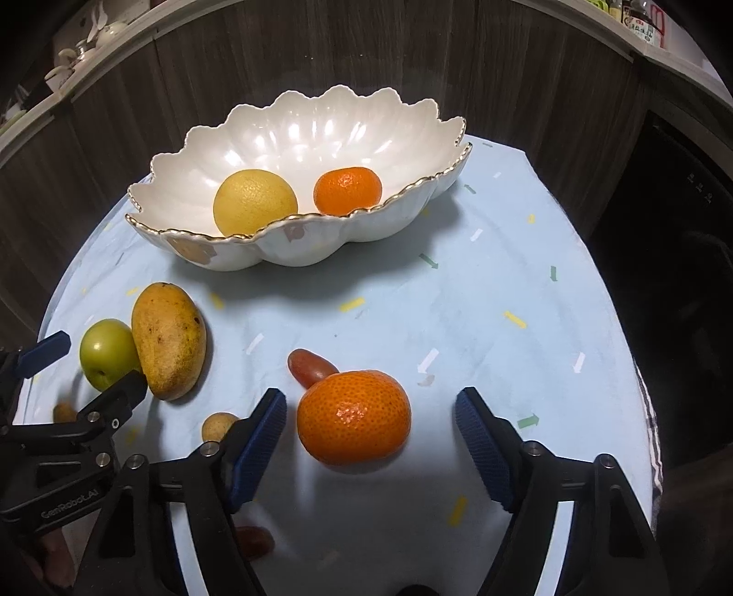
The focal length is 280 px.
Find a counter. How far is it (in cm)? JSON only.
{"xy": [495, 294], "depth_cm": 16.3}
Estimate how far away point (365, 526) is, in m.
0.099
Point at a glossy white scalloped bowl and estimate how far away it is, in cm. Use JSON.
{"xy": [321, 138], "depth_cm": 26.7}
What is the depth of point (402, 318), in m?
0.156
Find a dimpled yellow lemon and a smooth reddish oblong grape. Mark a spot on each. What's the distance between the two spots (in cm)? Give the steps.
Dimpled yellow lemon: at (255, 202), depth ≈ 14.9 cm
Smooth reddish oblong grape: at (310, 367), depth ≈ 13.1 cm
Difference in the image plane ≈ 10.0 cm
Depth difference = 14.9 − 13.1 = 1.8 cm
Distance = √(difference in the image plane² + depth difference²) = √(10.0² + 1.8²) = 10.2 cm
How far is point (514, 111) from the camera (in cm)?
37.3
